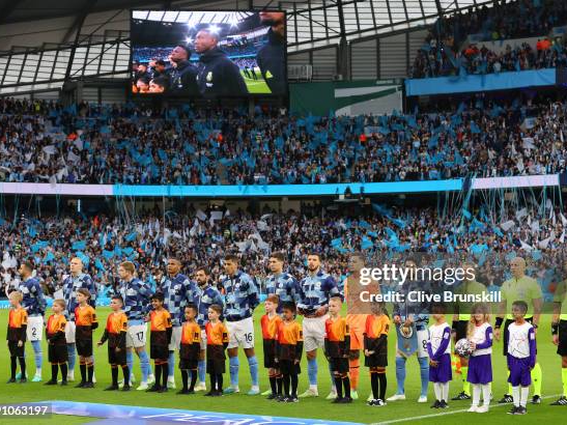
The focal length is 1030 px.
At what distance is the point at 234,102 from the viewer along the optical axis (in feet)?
231

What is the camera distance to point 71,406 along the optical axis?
16.3 m

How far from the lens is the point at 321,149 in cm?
6630

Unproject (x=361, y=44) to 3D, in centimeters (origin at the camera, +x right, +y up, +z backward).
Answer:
(539, 1168, -7115)

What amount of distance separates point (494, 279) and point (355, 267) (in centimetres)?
1356

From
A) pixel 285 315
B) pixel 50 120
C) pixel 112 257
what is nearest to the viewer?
pixel 285 315

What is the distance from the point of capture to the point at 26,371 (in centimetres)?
2235

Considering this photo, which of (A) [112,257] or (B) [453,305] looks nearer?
(B) [453,305]

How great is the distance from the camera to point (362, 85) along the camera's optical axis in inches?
2740

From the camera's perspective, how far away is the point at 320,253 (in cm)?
5880

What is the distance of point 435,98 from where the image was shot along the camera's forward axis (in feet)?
227

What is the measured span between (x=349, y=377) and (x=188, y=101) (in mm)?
54056

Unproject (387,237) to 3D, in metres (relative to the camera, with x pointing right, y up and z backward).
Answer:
(6.01, -1.47, -59.52)

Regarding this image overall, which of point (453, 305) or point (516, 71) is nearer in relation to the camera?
point (453, 305)

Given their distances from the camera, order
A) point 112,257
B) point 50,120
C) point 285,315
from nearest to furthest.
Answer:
point 285,315
point 112,257
point 50,120

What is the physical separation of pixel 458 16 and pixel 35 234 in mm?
31750

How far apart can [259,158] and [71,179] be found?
12.3 meters

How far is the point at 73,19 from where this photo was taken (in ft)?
212

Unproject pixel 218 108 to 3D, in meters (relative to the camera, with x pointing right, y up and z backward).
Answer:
(-4.43, 7.06, -69.66)

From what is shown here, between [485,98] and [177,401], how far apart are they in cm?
5417

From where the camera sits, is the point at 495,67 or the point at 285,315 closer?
the point at 285,315

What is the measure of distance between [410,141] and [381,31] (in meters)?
9.64

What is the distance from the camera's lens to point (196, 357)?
18.0m
